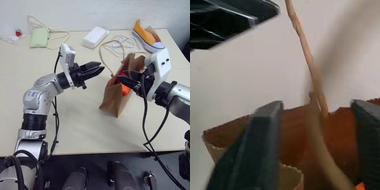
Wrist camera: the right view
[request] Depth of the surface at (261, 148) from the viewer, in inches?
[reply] 2.7 inches
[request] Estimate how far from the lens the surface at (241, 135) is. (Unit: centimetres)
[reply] 7.5 centimetres
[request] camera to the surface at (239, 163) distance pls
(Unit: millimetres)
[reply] 66 millimetres
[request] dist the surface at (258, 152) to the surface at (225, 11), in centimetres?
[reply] 6.9 centimetres
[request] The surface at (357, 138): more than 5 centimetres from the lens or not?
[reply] Yes
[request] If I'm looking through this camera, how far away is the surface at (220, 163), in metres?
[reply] 0.069 metres
